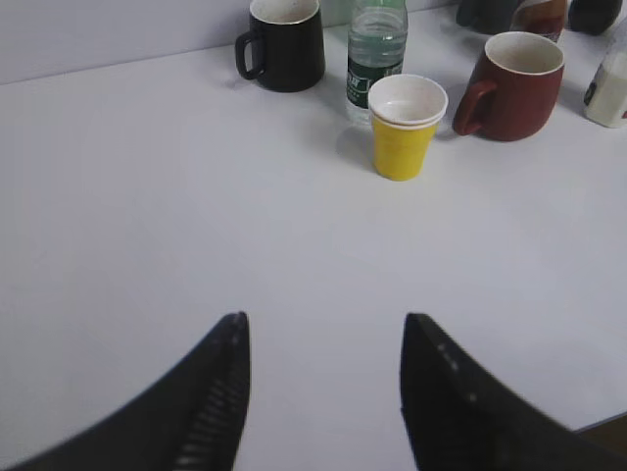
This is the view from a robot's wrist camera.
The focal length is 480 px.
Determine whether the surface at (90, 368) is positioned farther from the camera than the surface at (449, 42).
nope
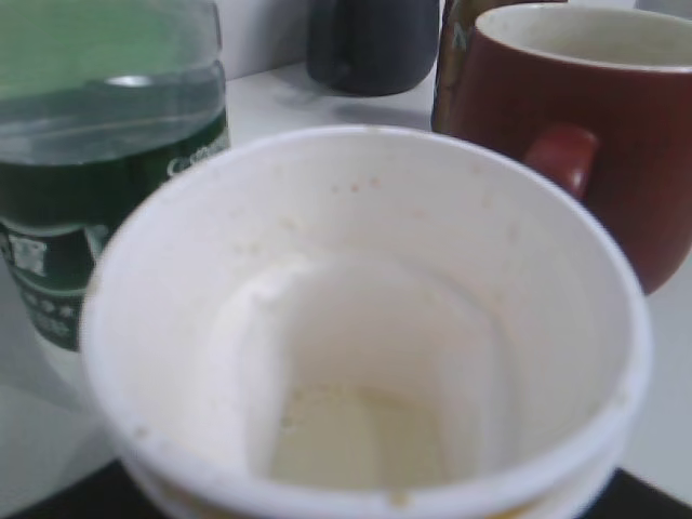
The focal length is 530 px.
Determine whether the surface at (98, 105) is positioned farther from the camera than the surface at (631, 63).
nope
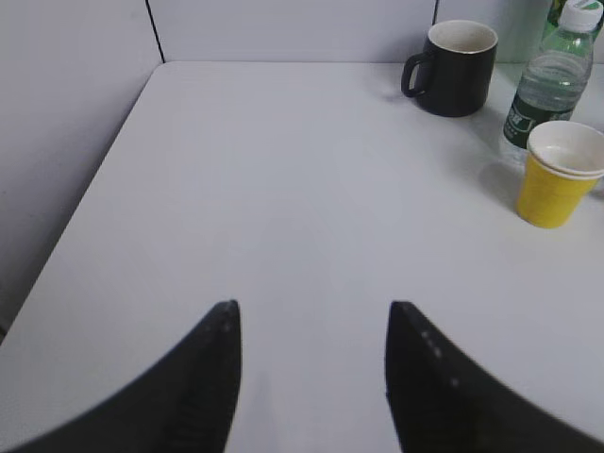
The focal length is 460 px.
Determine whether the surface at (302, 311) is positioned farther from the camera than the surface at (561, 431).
yep
